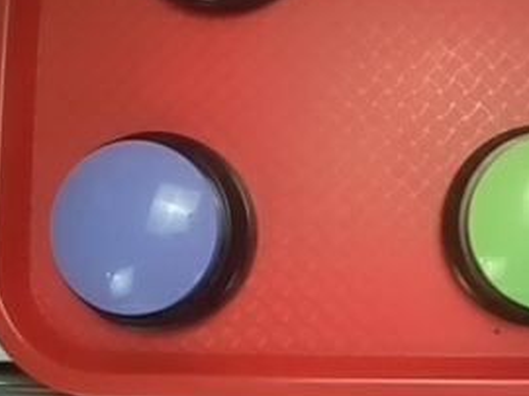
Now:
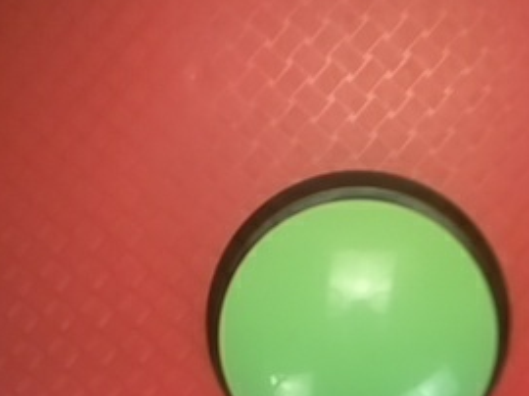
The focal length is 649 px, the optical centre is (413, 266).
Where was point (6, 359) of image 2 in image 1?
[297, 235]
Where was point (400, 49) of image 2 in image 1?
out of view
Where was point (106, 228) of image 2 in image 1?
[374, 152]
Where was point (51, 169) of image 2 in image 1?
[341, 111]
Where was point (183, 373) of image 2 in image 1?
[417, 254]
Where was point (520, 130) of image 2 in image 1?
out of view
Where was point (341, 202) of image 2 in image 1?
out of view
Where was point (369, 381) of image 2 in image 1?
out of view
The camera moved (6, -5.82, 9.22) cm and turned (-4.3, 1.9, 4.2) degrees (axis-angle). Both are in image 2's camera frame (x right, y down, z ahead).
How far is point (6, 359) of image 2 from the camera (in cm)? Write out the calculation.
In image 1: (297, 235)
Lens distortion: too large to triangulate
Estimated depth: about 18.8 cm
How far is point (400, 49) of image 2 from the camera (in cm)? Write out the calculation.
In image 1: out of view, so can't triangulate
Estimated depth: about 19.3 cm
